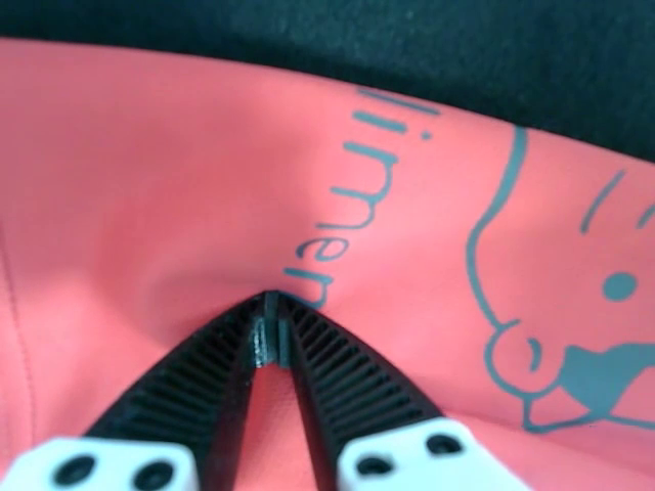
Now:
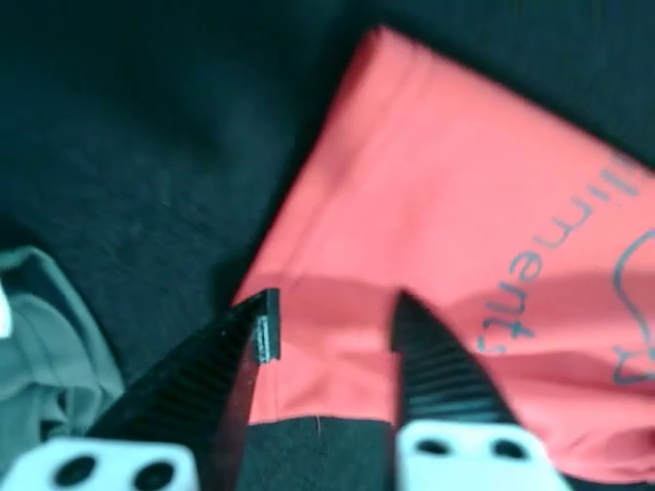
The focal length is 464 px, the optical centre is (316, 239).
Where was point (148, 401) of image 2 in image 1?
on the gripper
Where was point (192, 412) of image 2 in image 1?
on the gripper
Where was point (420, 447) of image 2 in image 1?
on the gripper
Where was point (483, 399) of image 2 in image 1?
on the gripper
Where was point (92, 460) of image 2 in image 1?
on the gripper
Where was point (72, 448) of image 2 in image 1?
on the gripper
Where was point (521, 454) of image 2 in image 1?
on the gripper
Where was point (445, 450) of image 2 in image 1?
on the gripper
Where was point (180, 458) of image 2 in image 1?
on the gripper
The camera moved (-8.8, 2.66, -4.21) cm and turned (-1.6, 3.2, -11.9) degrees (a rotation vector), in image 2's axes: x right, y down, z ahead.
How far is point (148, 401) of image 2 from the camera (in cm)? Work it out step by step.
Same point in image 1: it moves with the camera, so can't triangulate
Depth ≈ 8.8 cm
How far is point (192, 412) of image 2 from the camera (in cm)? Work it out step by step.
Same point in image 1: it moves with the camera, so can't triangulate
Depth ≈ 8.7 cm
